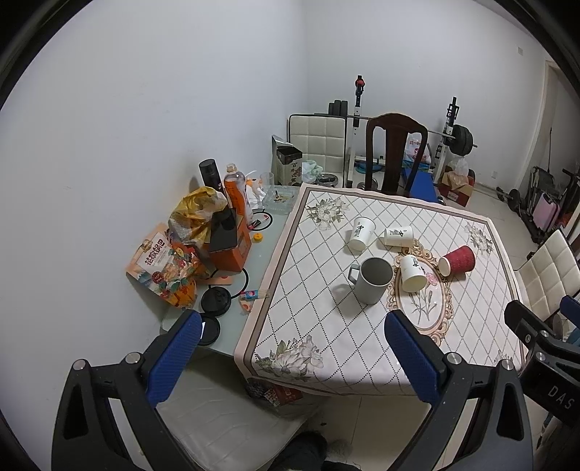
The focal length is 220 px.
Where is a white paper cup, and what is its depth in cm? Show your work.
Pixel: (363, 228)
Endpoints: (357, 251), (366, 217)
Apparent size = sqrt((366 - 357)^2 + (251 - 217)^2) = 35 px
Physical size: about 10.8 cm
Depth = focal length * physical size / apparent size = 220 * 10.8 / 35 = 67.9 cm
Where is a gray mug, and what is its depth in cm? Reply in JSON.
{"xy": [375, 272], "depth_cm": 53.5}
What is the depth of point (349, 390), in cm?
45.9
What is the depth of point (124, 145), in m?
0.358
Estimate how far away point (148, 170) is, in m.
0.453
